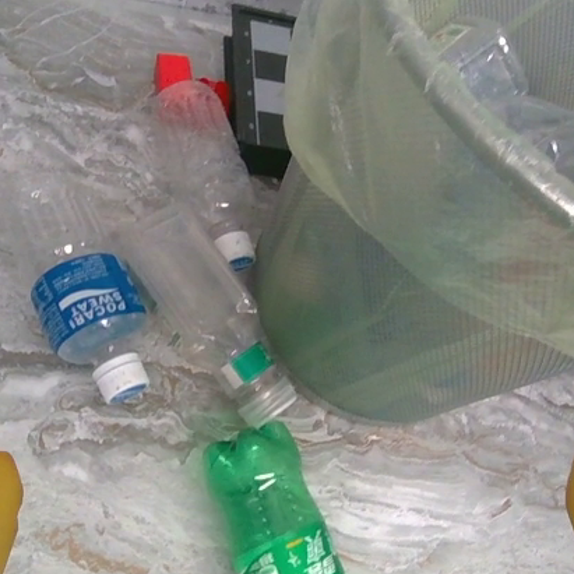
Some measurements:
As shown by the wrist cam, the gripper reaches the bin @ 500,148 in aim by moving up.
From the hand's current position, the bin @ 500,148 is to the right.
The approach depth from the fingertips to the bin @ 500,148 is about 10.4 cm.
